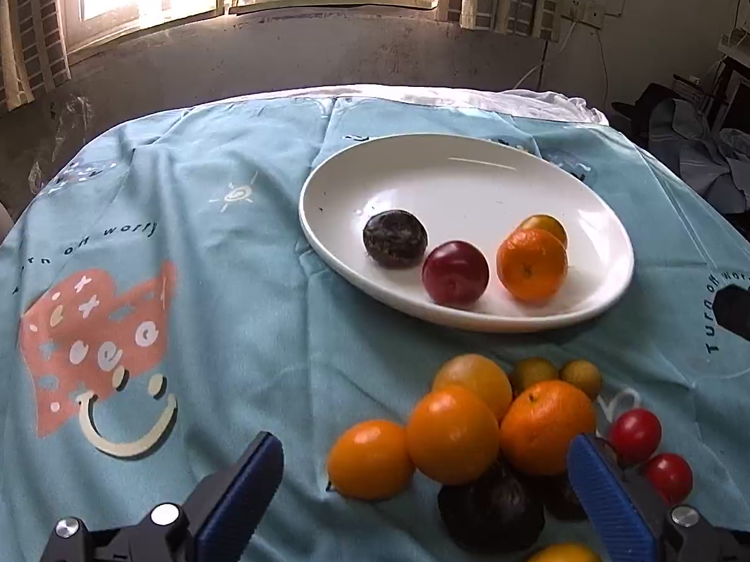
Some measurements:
Operator: From the camera's view, to reach the white oval plate at <471, 189>, which way must the light blue printed cloth at <164, 261> travel horizontally?
A) left B) right
Robot: B)
Operator: Suppose the fingers open to 6.3cm. Is the dark wrinkled fruit at <393, 235> narrow enough to slip between them?
A) No B) Yes
Robot: B)
Operator: Someone wants to drag the dark wrinkled fruit at <393, 235> to the light blue printed cloth at <164, 261>. Do they drag it right or left in the picture?
A) left B) right
Robot: A)
Operator: What is the depth of the light blue printed cloth at <164, 261> relative to the white oval plate at <471, 189>, as seen from the camera: closer or farther?
A) farther B) closer
Robot: B)
